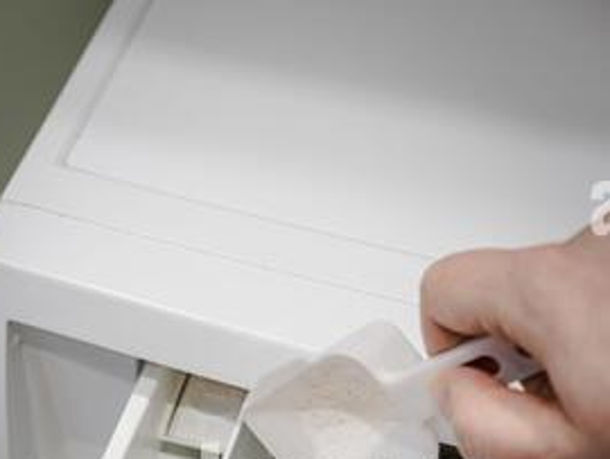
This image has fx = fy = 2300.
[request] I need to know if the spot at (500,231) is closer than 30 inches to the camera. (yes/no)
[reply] no
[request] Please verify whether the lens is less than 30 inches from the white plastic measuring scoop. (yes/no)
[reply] no
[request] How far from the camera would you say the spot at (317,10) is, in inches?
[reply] around 44.5 inches
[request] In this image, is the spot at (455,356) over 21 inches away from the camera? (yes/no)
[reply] yes
